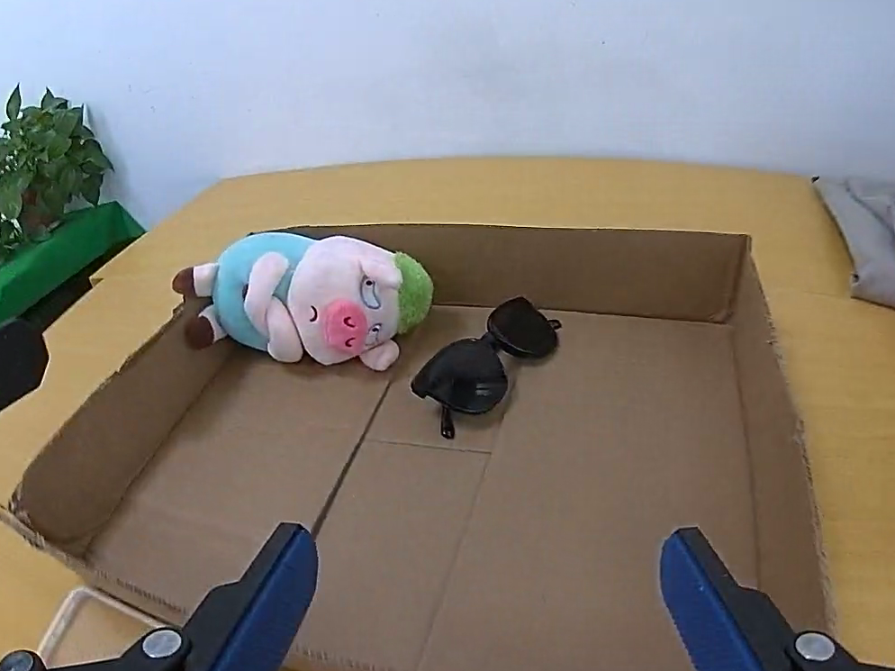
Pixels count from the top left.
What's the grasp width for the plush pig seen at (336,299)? 3.9 inches
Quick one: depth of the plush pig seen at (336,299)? 15.3 inches
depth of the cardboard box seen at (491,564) 11.5 inches
